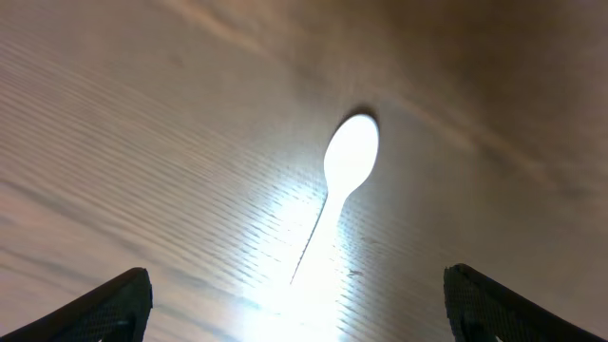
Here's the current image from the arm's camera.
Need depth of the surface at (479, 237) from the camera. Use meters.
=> ~0.224 m
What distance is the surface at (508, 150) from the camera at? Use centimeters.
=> ~20.7 cm
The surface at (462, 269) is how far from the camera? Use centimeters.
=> ~8.8 cm
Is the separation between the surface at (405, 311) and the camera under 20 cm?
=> Nope
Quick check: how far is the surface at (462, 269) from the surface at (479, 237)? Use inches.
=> ~6.3 in
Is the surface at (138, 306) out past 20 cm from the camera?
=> Nope
